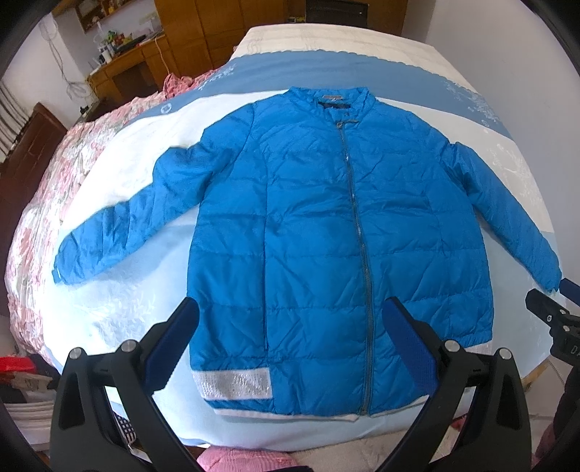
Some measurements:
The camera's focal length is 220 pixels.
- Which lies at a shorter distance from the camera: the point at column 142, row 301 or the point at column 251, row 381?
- the point at column 251, row 381
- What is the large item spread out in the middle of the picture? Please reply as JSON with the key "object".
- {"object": "blue quilted jacket"}
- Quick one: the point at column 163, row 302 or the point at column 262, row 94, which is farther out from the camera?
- the point at column 262, row 94
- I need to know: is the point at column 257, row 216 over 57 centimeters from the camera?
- no
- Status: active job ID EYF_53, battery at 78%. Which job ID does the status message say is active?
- Job ID EYF_53.
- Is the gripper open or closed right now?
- The gripper is open.
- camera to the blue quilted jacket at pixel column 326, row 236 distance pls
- approximately 29.1 centimeters
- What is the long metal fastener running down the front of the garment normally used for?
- It is used to fasten the front of the garment closed or open it up.
